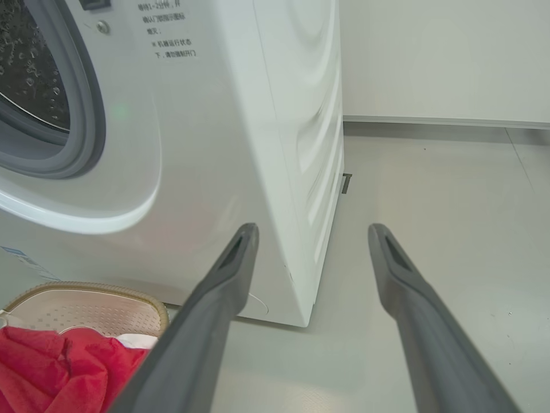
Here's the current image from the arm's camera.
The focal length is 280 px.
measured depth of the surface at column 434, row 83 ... 69 cm.
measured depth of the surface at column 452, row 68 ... 66 cm.
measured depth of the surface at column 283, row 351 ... 45 cm.
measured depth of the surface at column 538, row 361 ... 36 cm.
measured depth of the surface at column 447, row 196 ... 64 cm.
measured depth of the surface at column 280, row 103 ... 28 cm.
